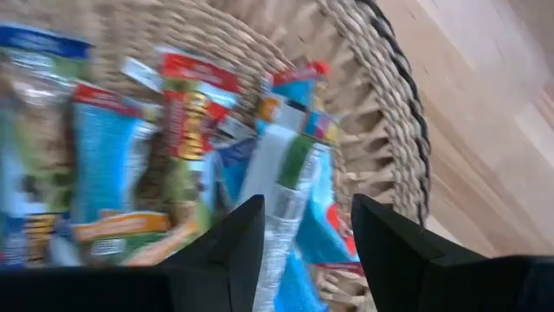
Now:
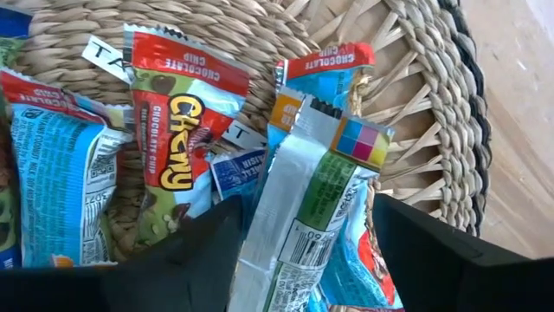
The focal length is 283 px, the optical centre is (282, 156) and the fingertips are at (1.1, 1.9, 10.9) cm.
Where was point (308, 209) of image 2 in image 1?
[284, 174]
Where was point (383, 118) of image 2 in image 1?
[342, 116]
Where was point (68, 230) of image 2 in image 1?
[112, 193]
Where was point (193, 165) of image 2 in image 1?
[203, 143]
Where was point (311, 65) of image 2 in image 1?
[287, 77]
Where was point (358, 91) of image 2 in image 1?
[317, 93]
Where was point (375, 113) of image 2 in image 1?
[338, 113]
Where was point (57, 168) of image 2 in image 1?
[107, 147]
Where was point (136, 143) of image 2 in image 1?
[163, 132]
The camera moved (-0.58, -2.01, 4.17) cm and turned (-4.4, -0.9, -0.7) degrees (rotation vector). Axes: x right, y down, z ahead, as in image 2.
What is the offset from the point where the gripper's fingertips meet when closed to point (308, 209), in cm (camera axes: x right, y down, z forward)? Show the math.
In image 1: (284, 174)
Lens distortion: small
With the camera's turn undone = (284, 174) rotated by (4.4, 0.9, 0.7) degrees = (288, 152)
Shift in y = 152 - 209 = -57 px
Pixels from centre = 152 - 156 = -4 px
Depth = (focal length × move down - pixels from centre × move ahead) / shift = (283 × (-2.01) - (-4) × 4.17) / (-57) = (-568.83 - (-16.68)) / (-57) = -552.15 / (-57) = 9.7 cm
Right of the camera = (x - centre x) × depth / focal length = (308 - 282) × 9.7 / 283 = 0.9 cm
Down from the camera = (y - centre y) × depth / focal length = (209 - 156) × 9.7 / 283 = 1.8 cm
Offset = (right, down, depth) - fingertips = (0.9, 1.8, 9.7) - (1.1, 1.9, 10.9) = (-0.2, -0.1, -1.2) cm
Would closing now pinch that exact spot? yes
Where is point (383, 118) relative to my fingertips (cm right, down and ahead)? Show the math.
In image 1: (342, 116)
Lens distortion: small
With the camera's turn undone = (342, 116) rotated by (4.4, 0.9, 0.7) degrees = (348, 94)
Shift in x = 348 - 383 = -35 px
Pixels from centre = 348 - 282 = 66 px
Depth = (focal length × move right - pixels from centre × move ahead) / shift = (283 × (-0.58) - 66 × 4.17) / (-35) = (-164.14 - 275.22) / (-35) = -439.36 / (-35) = 12.6 cm
Right of the camera = (x - centre x) × depth / focal length = (383 - 282) × 12.6 / 283 = 4.5 cm
Down from the camera = (y - centre y) × depth / focal length = (118 - 156) × 12.6 / 283 = -1.7 cm
Offset = (right, down, depth) - fingertips = (4.5, -1.7, 12.6) - (1.1, 1.9, 10.9) = (3.4, -3.6, 1.7) cm
Would closing now pinch that exact spot? no
